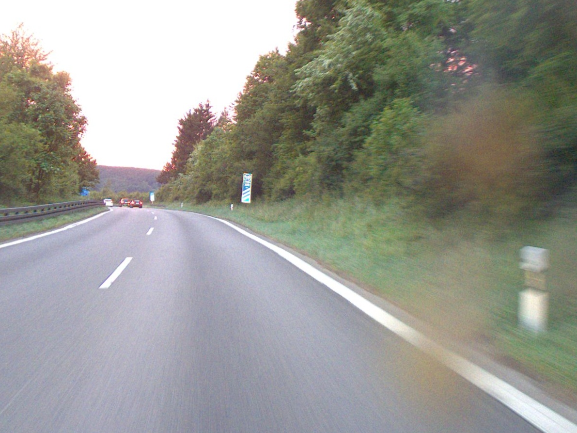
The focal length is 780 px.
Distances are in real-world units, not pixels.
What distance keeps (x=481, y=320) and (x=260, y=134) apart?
186 feet

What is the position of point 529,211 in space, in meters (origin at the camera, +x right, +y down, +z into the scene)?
(4.74, -0.10, 15.81)

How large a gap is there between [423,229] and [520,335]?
1039 cm

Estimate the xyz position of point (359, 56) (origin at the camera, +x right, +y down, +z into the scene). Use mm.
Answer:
(3788, -8197, 42347)

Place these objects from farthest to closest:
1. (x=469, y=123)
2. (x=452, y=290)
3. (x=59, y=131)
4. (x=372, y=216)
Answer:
(x=59, y=131) → (x=372, y=216) → (x=469, y=123) → (x=452, y=290)

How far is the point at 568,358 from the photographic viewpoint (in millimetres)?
6905

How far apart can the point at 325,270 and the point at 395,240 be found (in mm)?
3274

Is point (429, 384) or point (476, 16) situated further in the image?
point (476, 16)

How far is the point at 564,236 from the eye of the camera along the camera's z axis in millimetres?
11811

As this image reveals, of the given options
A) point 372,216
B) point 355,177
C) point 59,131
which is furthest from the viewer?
point 59,131

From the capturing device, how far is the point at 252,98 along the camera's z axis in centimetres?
7436

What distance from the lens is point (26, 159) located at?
42.1 meters

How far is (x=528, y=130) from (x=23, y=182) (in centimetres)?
3937

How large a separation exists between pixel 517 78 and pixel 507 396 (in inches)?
1601

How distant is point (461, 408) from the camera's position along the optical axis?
6.02 meters

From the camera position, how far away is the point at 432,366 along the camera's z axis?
7.24 metres

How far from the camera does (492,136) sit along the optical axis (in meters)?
18.0

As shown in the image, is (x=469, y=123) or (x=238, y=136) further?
(x=238, y=136)

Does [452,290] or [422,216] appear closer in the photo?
[452,290]

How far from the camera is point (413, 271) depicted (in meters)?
12.9

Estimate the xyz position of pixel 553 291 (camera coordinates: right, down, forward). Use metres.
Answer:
(3.15, 0.85, 9.63)

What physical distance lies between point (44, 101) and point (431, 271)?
150 feet

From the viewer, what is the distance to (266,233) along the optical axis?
2954 centimetres
